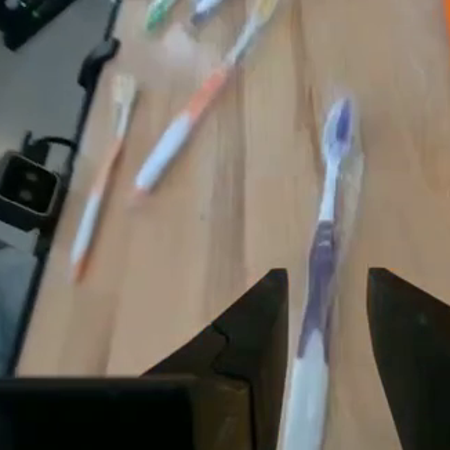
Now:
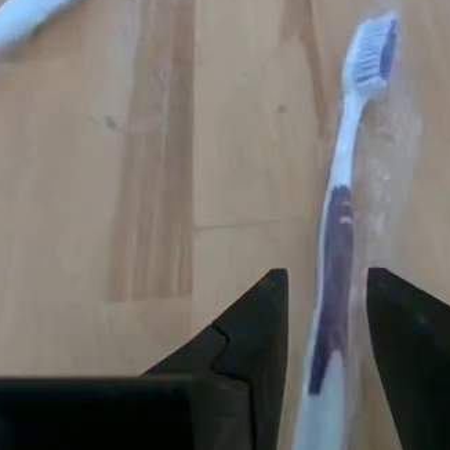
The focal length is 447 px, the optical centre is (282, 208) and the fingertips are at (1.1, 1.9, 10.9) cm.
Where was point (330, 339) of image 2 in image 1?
[313, 318]
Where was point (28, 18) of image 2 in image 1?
[159, 165]
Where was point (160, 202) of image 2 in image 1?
[229, 260]
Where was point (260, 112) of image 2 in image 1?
[282, 185]
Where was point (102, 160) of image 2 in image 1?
[198, 241]
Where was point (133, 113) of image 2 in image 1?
[213, 208]
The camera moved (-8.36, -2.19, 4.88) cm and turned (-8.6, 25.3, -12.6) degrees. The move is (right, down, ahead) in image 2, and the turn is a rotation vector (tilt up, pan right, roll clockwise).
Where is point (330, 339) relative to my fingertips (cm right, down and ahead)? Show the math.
In image 1: (313, 318)
Lens distortion: small
Corrected for the turn = (313, 318) rotated by (8.6, -25.3, 12.6) degrees = (91, 236)
Parallax in x = 91 - 330 = -239 px
Pixels from centre = 91 - 282 = -191 px
Depth = (focal length * move right - pixels from centre * move ahead) / parallax = (447 * (-8.36) - (-191) * 4.88) / (-239) = (-3736.92 - (-932.08)) / (-239) = -2804.84 / (-239) = 11.7 cm
Right of the camera = (x - centre x) * depth / focal length = (330 - 282) * 11.7 / 447 = 1.3 cm
Down from the camera = (y - centre y) * depth / focal length = (339 - 208) * 11.7 / 447 = 3.4 cm
Offset = (right, down, depth) - fingertips = (1.3, 3.4, 11.7) - (1.1, 1.9, 10.9) = (0.2, 1.5, 0.8) cm
Is that point where the fingertips would close? no
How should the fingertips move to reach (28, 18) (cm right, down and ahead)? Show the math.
In image 1: (159, 165)
Lens distortion: small
Corrected for the turn = (159, 165) rotated by (8.6, -25.3, 12.6) degrees = (-84, 13)
Parallax in x = -84 - 28 = -112 px
Pixels from centre = -84 - 282 = -366 px
Depth = (focal length * move right - pixels from centre * move ahead) / parallax = (447 * (-8.36) - (-366) * 4.88) / (-112) = (-3736.92 - (-1786.08)) / (-112) = -1950.84 / (-112) = 17.4 cm
Right of the camera ≈ -10.0 cm
Down from the camera ≈ -7.5 cm
Offset = (right, down, depth) - fingertips = (-10.0, -7.5, 17.4) - (1.1, 1.9, 10.9) = (-11.1, -9.4, 6.5) cm
Is that point where the fingertips would close? no
